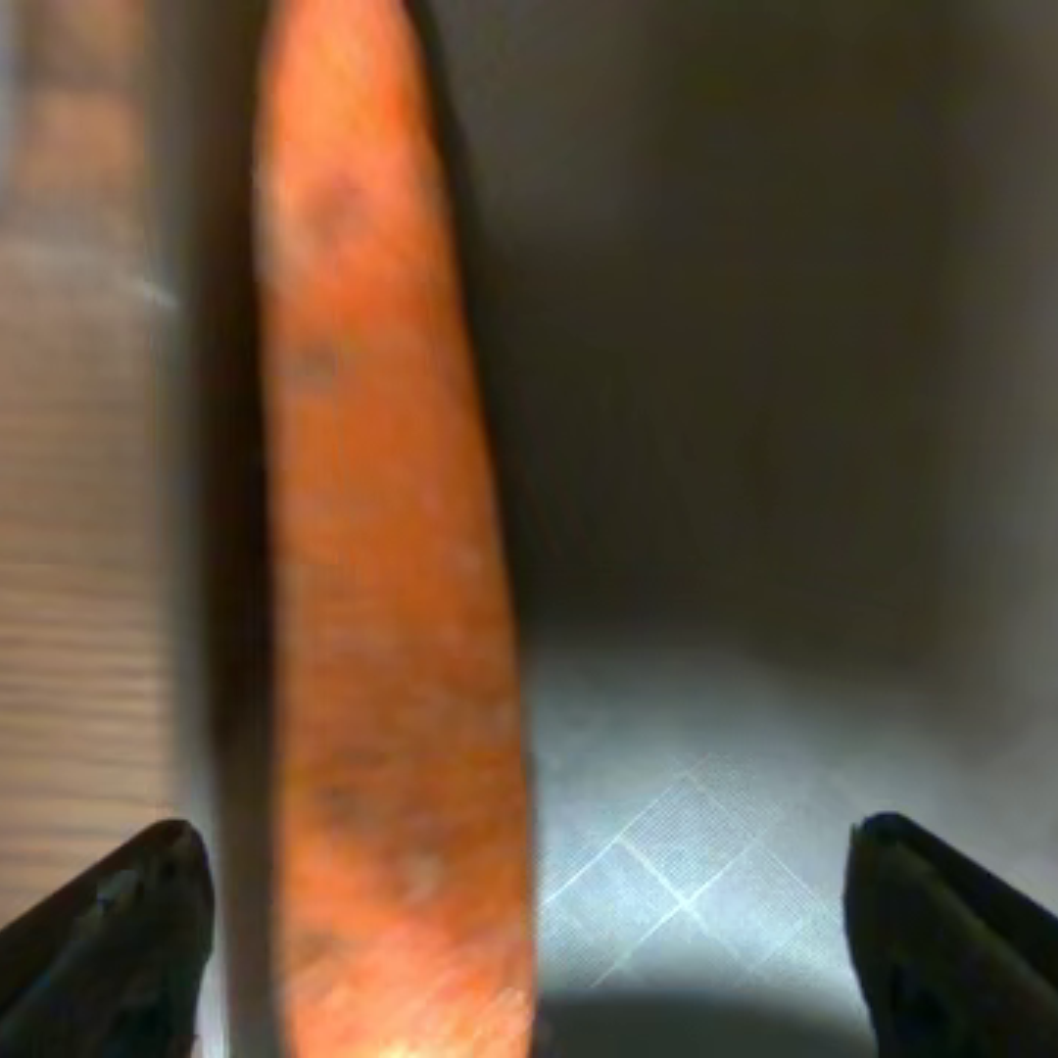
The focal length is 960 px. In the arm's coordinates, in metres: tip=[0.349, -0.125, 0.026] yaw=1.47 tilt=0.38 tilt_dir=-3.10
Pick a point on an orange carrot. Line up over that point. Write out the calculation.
Orange carrot: pixel (407, 865)
Where the gripper would land: (524, 823)
Error right in the image ≈ -0.012 m
Error up in the image ≈ -0.002 m
Image right, in the arm's axes = (cos(yaw), sin(yaw)) = (cos(1.47), sin(1.47)) = (0.101, 0.995)
Image up, in the arm's axes = (-sin(yaw), cos(yaw)) = (-0.995, 0.101)
Move = error right × image right + error up × image up = -0.012 × (0.101, 0.995) + (-0.002) × (-0.995, 0.101) = (0.001, -0.012) m
Goal = tip + move = (0.349, -0.125) + (0.001, -0.012) = (0.350, -0.137) m
Distance to move = √(0.001² + (-0.012)²) = 0.012 m
Already lined up (within 0.02 m)? 0.012 < 0.02, so yes
